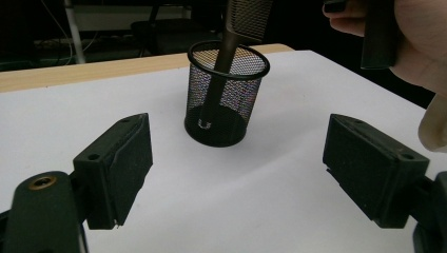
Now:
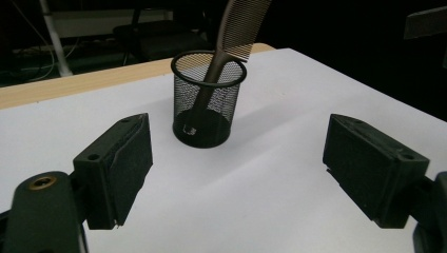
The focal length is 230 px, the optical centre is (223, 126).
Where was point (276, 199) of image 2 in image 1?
[294, 209]
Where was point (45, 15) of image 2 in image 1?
[67, 8]
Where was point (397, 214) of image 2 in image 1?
on the gripper
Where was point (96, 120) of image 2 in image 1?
[104, 109]
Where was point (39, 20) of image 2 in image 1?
[61, 13]
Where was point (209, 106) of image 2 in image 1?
[226, 101]
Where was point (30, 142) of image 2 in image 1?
[33, 127]
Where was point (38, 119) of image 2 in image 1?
[45, 104]
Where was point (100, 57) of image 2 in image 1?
[117, 52]
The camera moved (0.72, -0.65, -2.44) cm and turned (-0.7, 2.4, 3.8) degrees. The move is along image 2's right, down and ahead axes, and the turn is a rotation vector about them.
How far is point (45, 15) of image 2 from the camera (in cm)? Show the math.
Same point in image 1: (67, 8)
Lens distortion: small
Corrected for the turn = (67, 8) rotated by (0.7, -2.4, -3.8) degrees = (44, 12)
Shift in y = 12 - 15 = -3 px, too small to triangulate
Estimated depth ≈ 123.6 cm
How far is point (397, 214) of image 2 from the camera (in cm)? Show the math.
Same point in image 1: it moves with the camera, so can't triangulate
Estimated depth ≈ 7.4 cm
